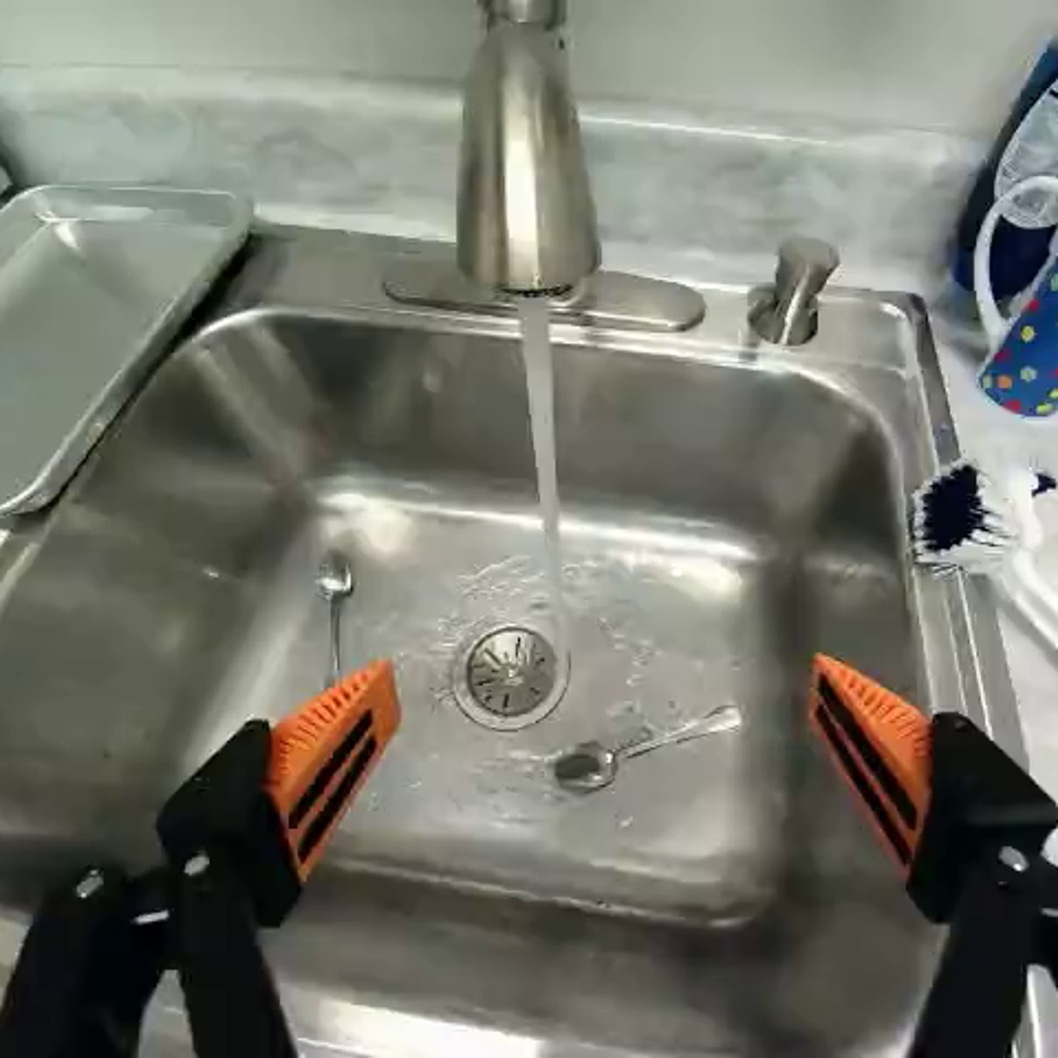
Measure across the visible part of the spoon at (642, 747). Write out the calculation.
True span ≈ 16.8 cm
Endpoints: (556, 777), (738, 716)
Span in pixels = √((738 − 556)² + (777 − 716)²) = 192 px
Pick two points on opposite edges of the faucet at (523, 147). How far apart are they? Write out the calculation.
True span ≈ 4.1 cm
Endpoints: (461, 147), (580, 147)
Span in pixels = 580 − 461 = 119 px
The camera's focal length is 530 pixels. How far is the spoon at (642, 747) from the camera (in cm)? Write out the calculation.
Depth = focal length × true span ÷ span in pixels = 530 × 16.8 ÷ 192 = 46.4 cm
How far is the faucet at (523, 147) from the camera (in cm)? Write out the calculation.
Depth = focal length × true span ÷ span in pixels = 530 × 4.1 ÷ 119 = 18.3 cm
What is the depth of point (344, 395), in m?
0.463
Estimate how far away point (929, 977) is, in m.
0.230
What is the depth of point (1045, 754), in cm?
28.0
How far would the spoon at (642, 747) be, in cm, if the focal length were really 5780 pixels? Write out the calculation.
Depth = focal length × true span ÷ span in pixels = 5780 × 16.8 ÷ 192 = 505.8 cm
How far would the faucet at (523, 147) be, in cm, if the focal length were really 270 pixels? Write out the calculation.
Depth = focal length × true span ÷ span in pixels = 270 × 4.1 ÷ 119 = 9.3 cm
